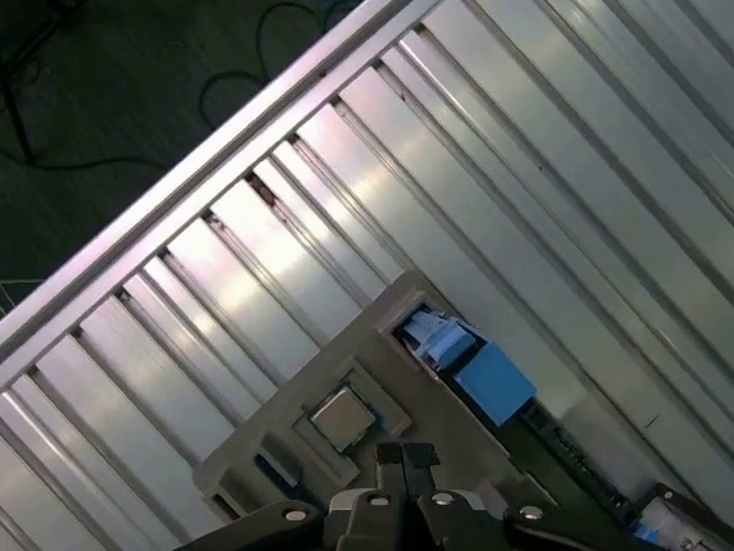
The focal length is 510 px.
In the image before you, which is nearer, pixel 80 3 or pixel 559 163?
pixel 559 163

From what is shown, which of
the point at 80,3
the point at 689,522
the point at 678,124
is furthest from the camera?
the point at 80,3

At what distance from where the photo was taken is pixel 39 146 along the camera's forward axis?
3.804 ft

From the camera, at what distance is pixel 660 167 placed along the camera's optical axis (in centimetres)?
36.2

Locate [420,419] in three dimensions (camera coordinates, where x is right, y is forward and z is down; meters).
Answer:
(0.036, 0.345, 0.098)

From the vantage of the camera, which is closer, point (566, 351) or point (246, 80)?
point (566, 351)

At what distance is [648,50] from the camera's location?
0.36 metres

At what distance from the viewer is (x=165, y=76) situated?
1.17 meters

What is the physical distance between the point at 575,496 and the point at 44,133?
4.370 ft

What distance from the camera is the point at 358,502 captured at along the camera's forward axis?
0.369ft

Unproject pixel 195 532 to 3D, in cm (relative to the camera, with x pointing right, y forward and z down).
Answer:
(-11.8, 34.8, 17.6)

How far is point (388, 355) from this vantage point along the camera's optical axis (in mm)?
345

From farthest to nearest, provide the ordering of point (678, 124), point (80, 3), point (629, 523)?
point (80, 3)
point (678, 124)
point (629, 523)

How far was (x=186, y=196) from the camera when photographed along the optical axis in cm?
35.8

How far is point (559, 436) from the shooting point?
201 mm

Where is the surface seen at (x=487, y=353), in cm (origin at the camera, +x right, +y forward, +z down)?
(4.6, 19.6, 3.0)

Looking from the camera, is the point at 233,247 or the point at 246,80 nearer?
the point at 233,247

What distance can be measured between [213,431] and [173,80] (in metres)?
1.05

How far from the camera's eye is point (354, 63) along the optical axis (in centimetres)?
35.7

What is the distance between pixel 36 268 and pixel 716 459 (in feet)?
4.26

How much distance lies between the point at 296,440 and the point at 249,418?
1.56 inches

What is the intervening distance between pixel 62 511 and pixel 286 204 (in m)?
0.26

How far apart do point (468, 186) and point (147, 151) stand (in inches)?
40.06
